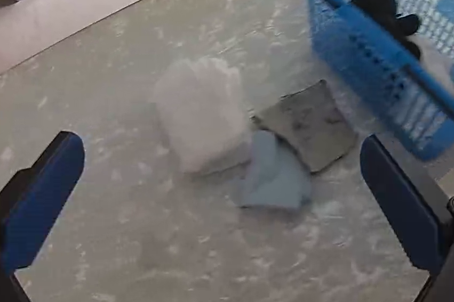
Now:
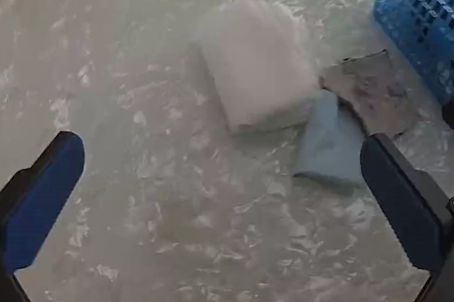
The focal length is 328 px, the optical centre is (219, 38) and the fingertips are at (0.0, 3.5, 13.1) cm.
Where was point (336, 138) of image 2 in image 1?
[274, 171]
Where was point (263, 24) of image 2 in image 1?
[198, 82]
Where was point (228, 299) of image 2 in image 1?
out of view
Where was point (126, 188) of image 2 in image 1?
[112, 231]
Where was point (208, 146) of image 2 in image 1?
[171, 190]
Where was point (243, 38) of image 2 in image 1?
[185, 97]
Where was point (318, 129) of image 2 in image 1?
[257, 166]
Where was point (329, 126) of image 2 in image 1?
[268, 162]
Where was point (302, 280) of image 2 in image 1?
[260, 293]
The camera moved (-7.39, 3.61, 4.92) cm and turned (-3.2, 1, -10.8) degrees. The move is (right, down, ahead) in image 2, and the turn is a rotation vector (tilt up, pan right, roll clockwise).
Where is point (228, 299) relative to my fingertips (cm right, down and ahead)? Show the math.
Match in image 1: out of view, so can't triangulate
Depth ≈ 18.5 cm
Right of the camera ≈ 0.7 cm
Down from the camera ≈ 19.4 cm
From the fingertips = (right, down, depth) − fingertips = (0.7, 19.4, 18.5) − (0.0, 3.5, 13.1) = (0.7, 15.9, 5.4) cm
Between the fingers? no
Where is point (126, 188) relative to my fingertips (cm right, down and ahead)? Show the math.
Match in image 1: (112, 231)
Lens distortion: too large to triangulate
Depth ≈ 24.7 cm
Right of the camera ≈ -7.8 cm
Down from the camera ≈ 12.6 cm
From the fingertips = (right, down, depth) − fingertips = (-7.8, 12.6, 24.7) − (0.0, 3.5, 13.1) = (-7.8, 9.1, 11.6) cm
Between the fingers? no
